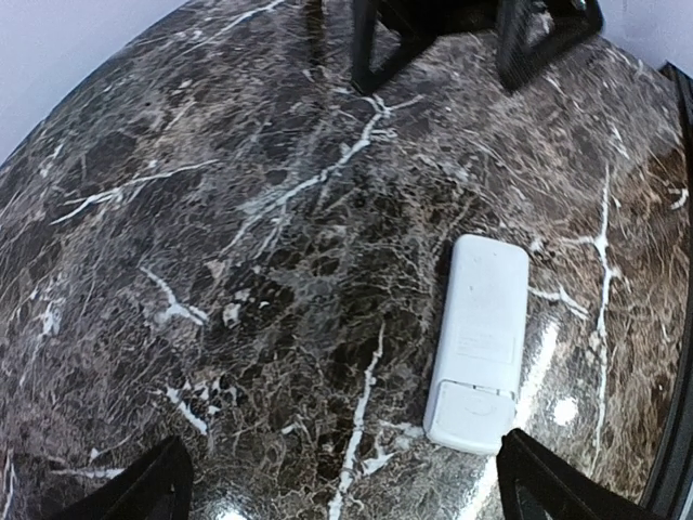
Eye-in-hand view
Along the approach direction, how far must the gripper still advance to reach the white remote control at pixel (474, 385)? Use a full sentence.
=> Along the gripper's pointing direction, the white remote control lies ahead of the fingertips by 90 millimeters.
Would lining up on the white remote control mean heading right?
=> yes
